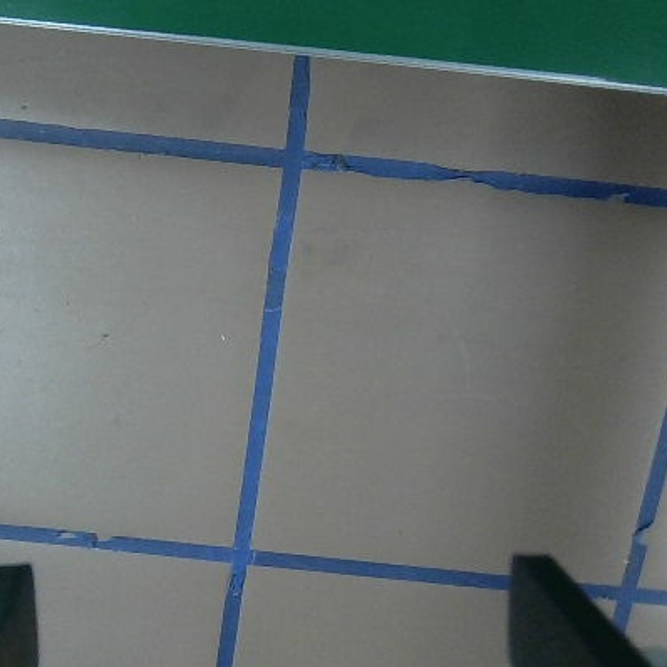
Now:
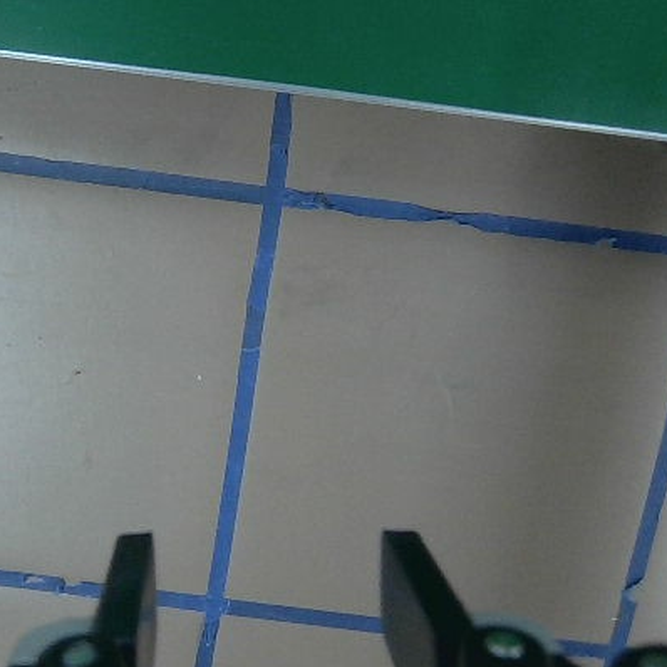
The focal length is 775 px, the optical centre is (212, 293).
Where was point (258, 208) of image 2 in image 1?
[278, 171]
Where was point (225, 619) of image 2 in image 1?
[251, 569]
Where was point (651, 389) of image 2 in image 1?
[661, 340]
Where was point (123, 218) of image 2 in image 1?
[146, 184]
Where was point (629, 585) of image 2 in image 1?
[639, 529]
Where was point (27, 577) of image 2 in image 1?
[61, 533]
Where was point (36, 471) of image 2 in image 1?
[66, 432]
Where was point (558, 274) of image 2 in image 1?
[571, 229]
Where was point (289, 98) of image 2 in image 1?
[306, 60]
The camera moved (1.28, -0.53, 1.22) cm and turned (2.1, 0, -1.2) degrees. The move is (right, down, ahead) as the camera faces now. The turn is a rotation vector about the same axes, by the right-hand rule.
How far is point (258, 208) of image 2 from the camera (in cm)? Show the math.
Match in image 1: (278, 171)
Lens distortion: small
Corrected for the turn = (278, 171) rotated by (-2.1, 0, 1.2) degrees = (280, 201)
Shift in x = 280 - 258 = 22 px
Pixels from centre = 280 - 212 = 68 px
Depth = (focal length * move right - pixels from centre * move ahead) / shift = (775 * 1.28 - 68 * 1.22) / 22 = (992 - 82.96) / 22 = 909.04 / 22 = 41.3 cm
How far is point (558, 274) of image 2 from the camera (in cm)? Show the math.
Match in image 1: (571, 229)
Lens distortion: small
Corrected for the turn = (571, 229) rotated by (-2.1, 0, 1.2) degrees = (571, 265)
Shift in x = 571 - 558 = 13 px
Pixels from centre = 571 - 212 = 359 px
Depth = (focal length * move right - pixels from centre * move ahead) / shift = (775 * 1.28 - 359 * 1.22) / 13 = (992 - 437.98) / 13 = 554.02 / 13 = 42.6 cm
